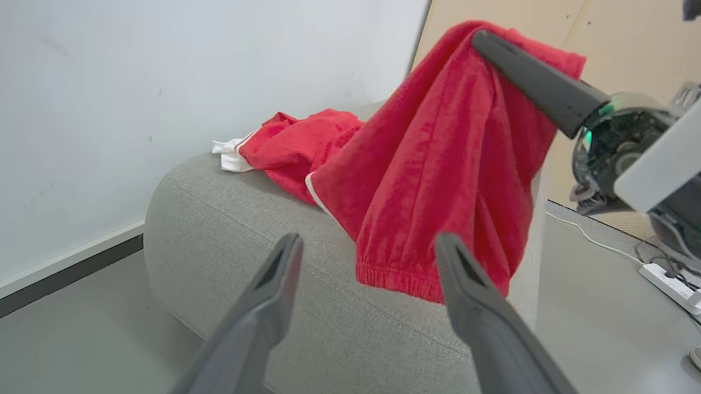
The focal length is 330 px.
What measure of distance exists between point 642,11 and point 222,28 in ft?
5.093

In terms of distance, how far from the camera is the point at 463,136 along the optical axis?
198mm

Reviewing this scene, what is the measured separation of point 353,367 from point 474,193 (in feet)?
0.839

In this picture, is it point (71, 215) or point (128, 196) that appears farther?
point (128, 196)

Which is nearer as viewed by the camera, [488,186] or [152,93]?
[488,186]

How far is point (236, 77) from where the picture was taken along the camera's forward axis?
79.7 cm

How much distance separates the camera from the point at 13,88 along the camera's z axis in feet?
1.523

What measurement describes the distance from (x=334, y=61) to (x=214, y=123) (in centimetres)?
48.9

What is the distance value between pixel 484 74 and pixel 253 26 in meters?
0.726

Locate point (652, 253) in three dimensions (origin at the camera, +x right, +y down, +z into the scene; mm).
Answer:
(1321, 243, 1339)

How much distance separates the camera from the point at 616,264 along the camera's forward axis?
1.211 m

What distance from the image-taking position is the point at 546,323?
0.868 metres

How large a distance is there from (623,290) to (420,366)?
1157 mm

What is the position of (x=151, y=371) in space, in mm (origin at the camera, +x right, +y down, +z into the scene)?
(-339, 296, 542)

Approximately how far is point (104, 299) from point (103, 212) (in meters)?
0.172

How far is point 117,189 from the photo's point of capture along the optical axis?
662 mm

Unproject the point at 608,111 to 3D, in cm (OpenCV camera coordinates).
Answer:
(13.3, -4.4, 16.4)

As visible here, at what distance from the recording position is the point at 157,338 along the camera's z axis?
59.4 cm

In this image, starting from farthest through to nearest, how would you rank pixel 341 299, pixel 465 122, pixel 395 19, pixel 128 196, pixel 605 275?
1. pixel 395 19
2. pixel 605 275
3. pixel 128 196
4. pixel 341 299
5. pixel 465 122

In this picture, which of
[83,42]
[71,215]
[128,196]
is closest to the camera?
[83,42]

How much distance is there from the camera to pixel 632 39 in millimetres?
1281

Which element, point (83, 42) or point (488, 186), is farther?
point (83, 42)

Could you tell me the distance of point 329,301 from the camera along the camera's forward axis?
0.363 metres
